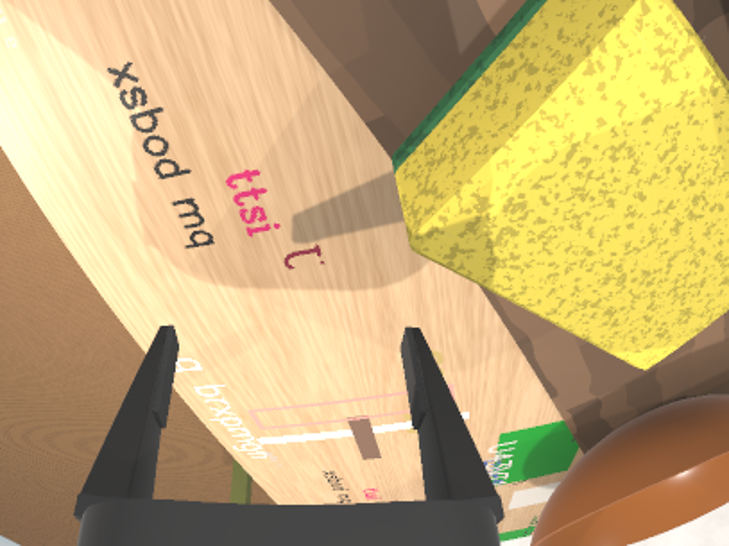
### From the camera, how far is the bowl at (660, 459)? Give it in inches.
Roughly 8.4 in.

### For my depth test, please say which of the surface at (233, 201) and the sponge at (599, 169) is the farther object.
That would be the surface at (233, 201).

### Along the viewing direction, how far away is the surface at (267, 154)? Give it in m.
Roughly 0.129 m.

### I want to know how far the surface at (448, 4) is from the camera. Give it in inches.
Somewhere near 4.0 in.

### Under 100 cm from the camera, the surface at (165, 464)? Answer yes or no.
no

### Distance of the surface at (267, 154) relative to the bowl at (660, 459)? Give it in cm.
Around 22.2 cm.

